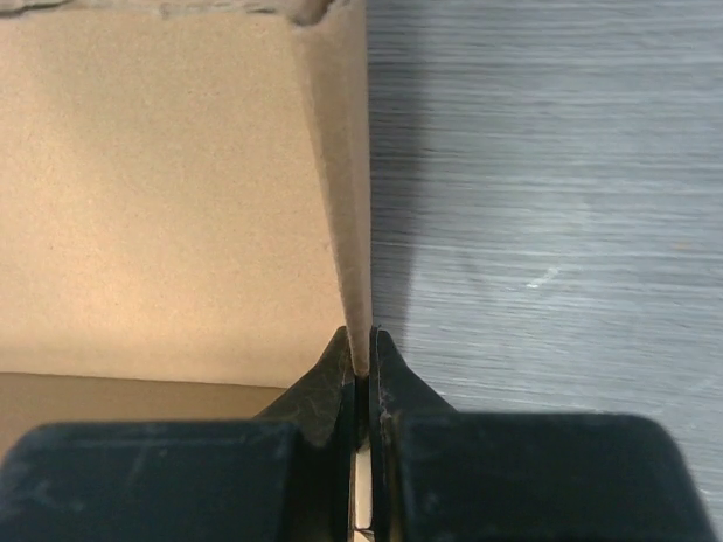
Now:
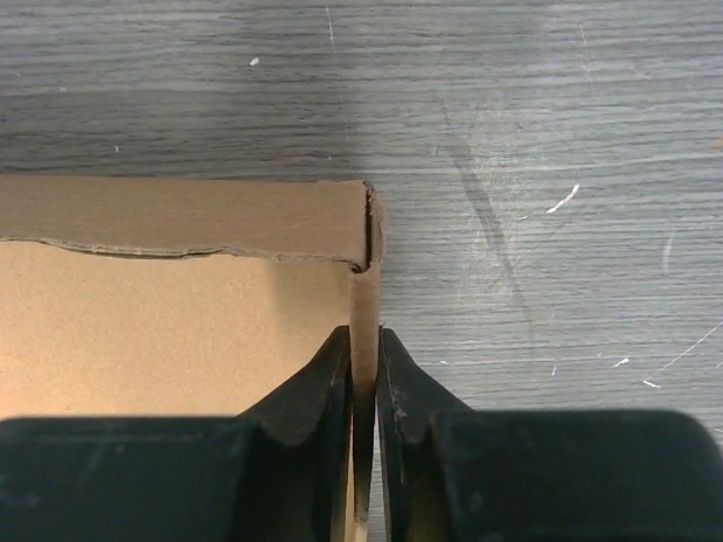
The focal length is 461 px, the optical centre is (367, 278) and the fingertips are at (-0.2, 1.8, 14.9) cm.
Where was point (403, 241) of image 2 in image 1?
[411, 296]
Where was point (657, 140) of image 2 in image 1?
[623, 240]
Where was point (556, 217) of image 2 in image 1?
[537, 291]
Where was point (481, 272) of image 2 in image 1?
[473, 327]
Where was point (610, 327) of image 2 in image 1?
[584, 383]
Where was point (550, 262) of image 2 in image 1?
[531, 325]
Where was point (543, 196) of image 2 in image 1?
[525, 274]
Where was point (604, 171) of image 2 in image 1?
[578, 259]
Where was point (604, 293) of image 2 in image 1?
[579, 355]
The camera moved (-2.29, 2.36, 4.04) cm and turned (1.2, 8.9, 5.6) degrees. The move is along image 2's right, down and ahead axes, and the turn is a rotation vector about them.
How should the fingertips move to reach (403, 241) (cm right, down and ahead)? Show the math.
In image 1: (411, 296)
Lens distortion: small
Corrected for the turn = (411, 296) rotated by (-1.2, -8.9, -5.6) degrees = (341, 305)
Shift in y = 305 - 241 = 64 px
Pixels from centre = 305 - 278 = 27 px
Depth = (focal length * move down - pixels from centre * move ahead) / shift = (461 * 2.36 - 27 * 4.04) / 64 = (1087.96 - 109.08) / 64 = 978.88 / 64 = 15.3 cm
Right of the camera = (x - centre x) * depth / focal length = (403 - 367) * 15.3 / 461 = 1.2 cm
Down from the camera = (y - centre y) * depth / focal length = (241 - 278) * 15.3 / 461 = -1.2 cm
From the fingertips = (right, down, depth) - fingertips = (1.2, -1.2, 15.3) - (-0.2, 1.8, 14.9) = (1.4, -3.0, 0.4) cm
If I closed now, would that point be between the fingertips? no
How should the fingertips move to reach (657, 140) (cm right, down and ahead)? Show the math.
In image 1: (623, 240)
Lens distortion: small
Corrected for the turn = (623, 240) rotated by (-1.2, -8.9, -5.6) degrees = (532, 232)
Shift in x = 532 - 657 = -125 px
Pixels from centre = 532 - 367 = 165 px
Depth = (focal length * move right - pixels from centre * move ahead) / shift = (461 * (-2.29) - 165 * 4.04) / (-125) = (-1055.69 - 666.6) / (-125) = -1722.29 / (-125) = 13.8 cm
Right of the camera = (x - centre x) * depth / focal length = (657 - 367) * 13.8 / 461 = 8.7 cm
Down from the camera = (y - centre y) * depth / focal length = (140 - 278) * 13.8 / 461 = -4.1 cm
From the fingertips = (right, down, depth) - fingertips = (8.7, -4.1, 13.8) - (-0.2, 1.8, 14.9) = (8.9, -5.9, -1.1) cm
If I closed now, would that point be between the fingertips? no
